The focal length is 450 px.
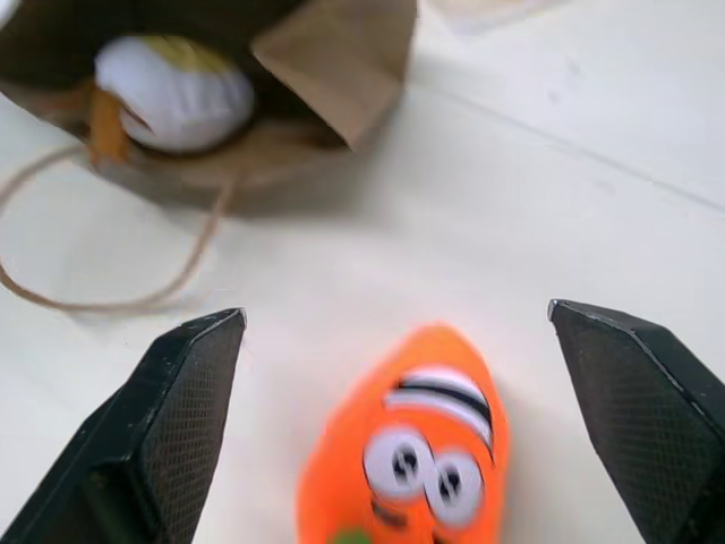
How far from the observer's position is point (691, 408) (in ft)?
0.199

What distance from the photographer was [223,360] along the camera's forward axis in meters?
0.090

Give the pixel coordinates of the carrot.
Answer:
[420, 436]

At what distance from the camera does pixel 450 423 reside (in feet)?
0.454

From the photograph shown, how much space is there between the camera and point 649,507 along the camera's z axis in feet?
0.228

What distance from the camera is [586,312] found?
0.297 ft

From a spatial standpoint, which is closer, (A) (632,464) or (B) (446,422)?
(A) (632,464)

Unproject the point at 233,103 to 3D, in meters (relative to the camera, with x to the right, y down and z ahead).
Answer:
(-0.066, -0.091, 0.240)

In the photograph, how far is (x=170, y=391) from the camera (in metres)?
0.066

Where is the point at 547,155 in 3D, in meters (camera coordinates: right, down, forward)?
(0.120, -0.073, 0.279)

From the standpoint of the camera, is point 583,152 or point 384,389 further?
point 583,152

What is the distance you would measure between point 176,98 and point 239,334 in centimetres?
17.6

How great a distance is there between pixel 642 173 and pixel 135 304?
300mm

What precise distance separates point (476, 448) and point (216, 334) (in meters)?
0.090

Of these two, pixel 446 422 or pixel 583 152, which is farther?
pixel 583 152

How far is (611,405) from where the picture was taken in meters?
0.079

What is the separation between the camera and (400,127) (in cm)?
29.4

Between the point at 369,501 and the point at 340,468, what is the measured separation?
0.014 m
